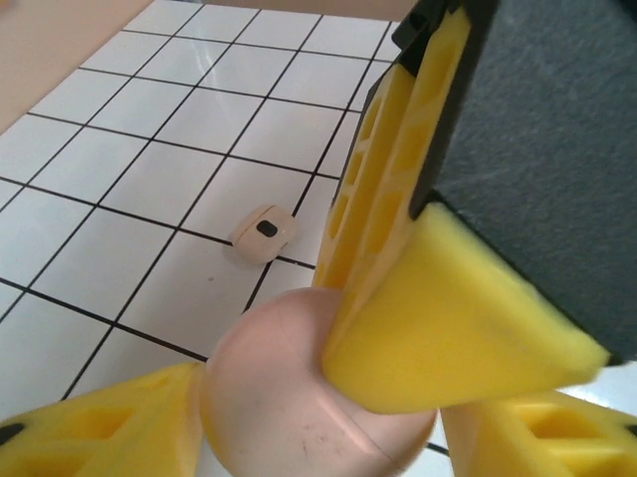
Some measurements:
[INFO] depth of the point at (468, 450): 2.9 in.
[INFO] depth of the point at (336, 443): 2.7 in.
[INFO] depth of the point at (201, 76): 19.9 in.
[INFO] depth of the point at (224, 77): 19.7 in.
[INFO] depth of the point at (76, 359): 12.1 in.
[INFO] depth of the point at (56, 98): 20.1 in.
